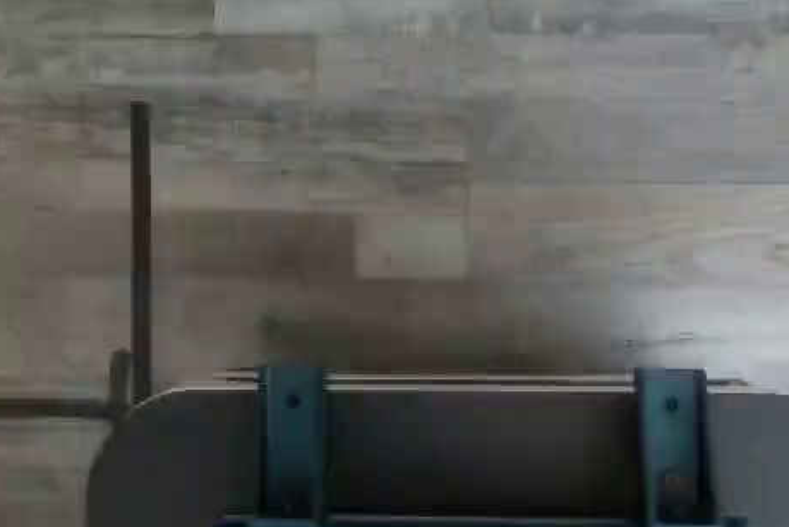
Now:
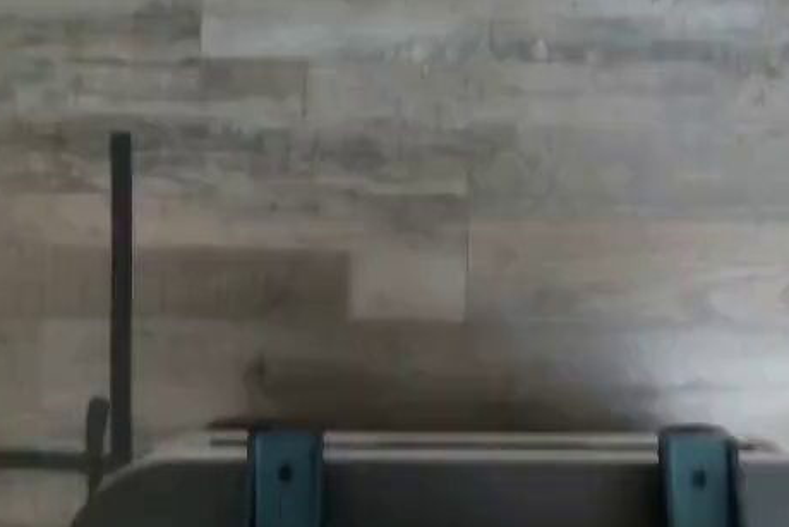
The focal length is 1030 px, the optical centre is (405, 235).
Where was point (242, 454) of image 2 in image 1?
[254, 386]
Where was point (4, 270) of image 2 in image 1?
[31, 233]
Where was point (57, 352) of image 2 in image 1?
[82, 310]
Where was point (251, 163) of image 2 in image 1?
[262, 132]
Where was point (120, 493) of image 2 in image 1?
[143, 423]
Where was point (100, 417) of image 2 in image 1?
[122, 368]
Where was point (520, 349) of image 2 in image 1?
[517, 306]
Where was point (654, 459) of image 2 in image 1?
[630, 389]
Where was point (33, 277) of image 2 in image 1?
[59, 239]
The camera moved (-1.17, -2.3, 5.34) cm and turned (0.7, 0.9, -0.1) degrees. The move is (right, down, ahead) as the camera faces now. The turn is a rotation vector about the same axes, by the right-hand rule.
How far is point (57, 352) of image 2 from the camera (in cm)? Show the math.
Match in image 1: (82, 310)
Lens distortion: small
Corrected for the turn = (82, 310) rotated by (-0.7, -0.9, 0.1) degrees = (64, 322)
Disparity in y = 322 - 352 = -30 px
Pixels from centre = 322 - 235 = 87 px
Depth = (focal length × move down - pixels from centre × move ahead) / disparity = (1030 × (-2.3) - 87 × 5.34) / (-30) = (-2369 - 464.58) / (-30) = -2833.58 / (-30) = 94.5 cm
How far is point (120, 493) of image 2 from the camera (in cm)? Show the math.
Match in image 1: (143, 423)
Lens distortion: small
Corrected for the turn = (143, 423) rotated by (-0.7, -0.9, 0.1) degrees = (125, 436)
Disparity in y = 436 - 493 = -57 px
Pixels from centre = 436 - 235 = 201 px
Depth = (focal length × move down - pixels from centre × move ahead) / disparity = (1030 × (-2.3) - 201 × 5.34) / (-57) = (-2369 - 1073.34) / (-57) = -3442.34 / (-57) = 60.4 cm
